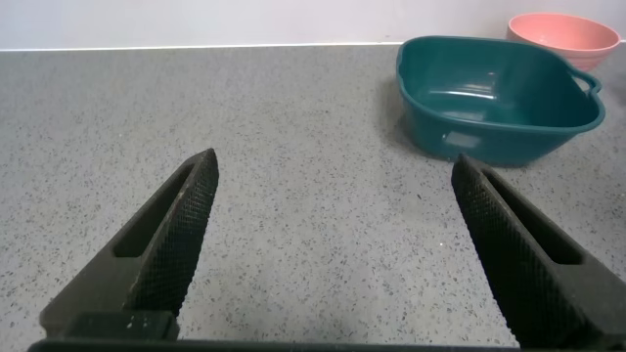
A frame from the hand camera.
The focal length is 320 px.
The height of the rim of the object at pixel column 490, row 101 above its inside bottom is 8.0 cm.
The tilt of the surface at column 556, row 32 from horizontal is 55 deg.
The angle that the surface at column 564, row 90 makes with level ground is 81 deg.
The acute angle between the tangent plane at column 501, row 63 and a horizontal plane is 77 deg.
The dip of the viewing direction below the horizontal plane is 46 deg.
